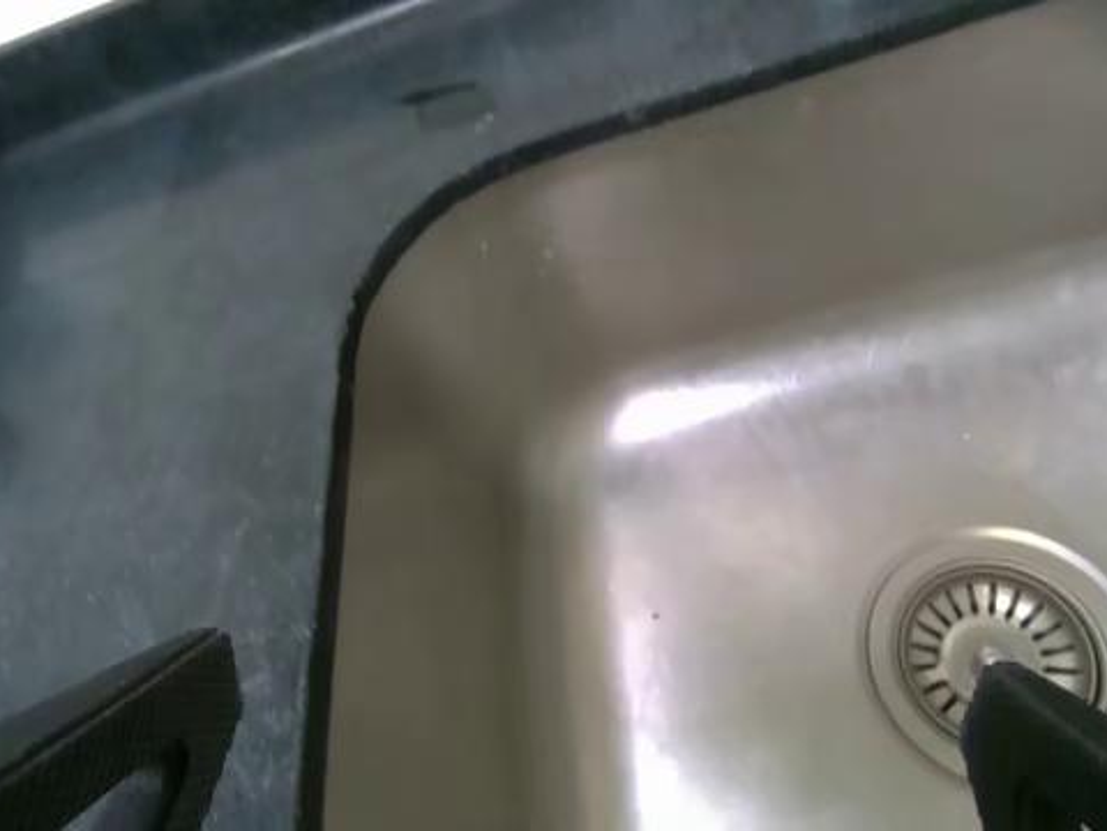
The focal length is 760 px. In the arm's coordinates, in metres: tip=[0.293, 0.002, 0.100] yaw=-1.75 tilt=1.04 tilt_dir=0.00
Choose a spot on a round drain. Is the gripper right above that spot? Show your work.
Round drain: pixel (990, 599)
Spot straight below the gripper: (789, 800)
Offset right in the image ≈ 0.104 m
Offset up in the image ≈ 0.089 m
Image right, in the arm's axes = (cos(yaw), sin(yaw)) = (cos(-1.75), sin(-1.75)) = (-0.178, -0.984)
Image up, in the arm's axes = (-sin(yaw), cos(yaw)) = (0.984, -0.178)
Move = offset right × image right + offset up × image up = 0.104 × (-0.178, -0.984) + 0.089 × (0.984, -0.178) = (0.069, -0.118) m
New position = tip + move = (0.293, 0.002) + (0.069, -0.118) = (0.362, -0.116) m
Length of the move = √(0.069² + (-0.118)²) = 0.137 m
Lined up (within 0.02 m)? 0.137 ≥ 0.02, so no
